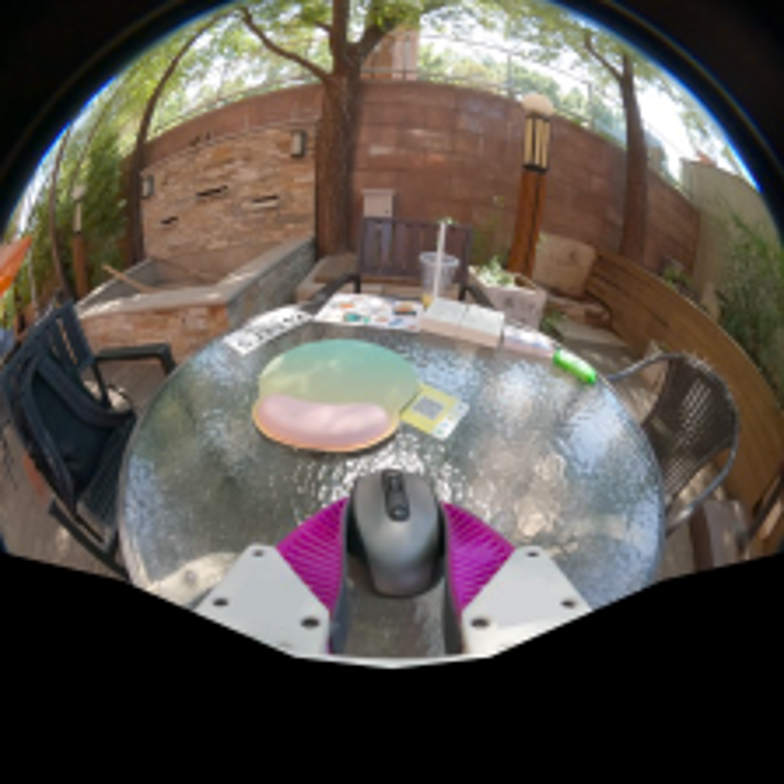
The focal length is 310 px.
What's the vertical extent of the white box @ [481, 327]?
2.6 cm
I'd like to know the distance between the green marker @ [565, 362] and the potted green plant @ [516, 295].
132.3 cm
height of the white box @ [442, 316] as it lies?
2.8 cm
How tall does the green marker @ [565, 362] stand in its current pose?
1.8 cm
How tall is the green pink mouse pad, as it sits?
2.5 cm
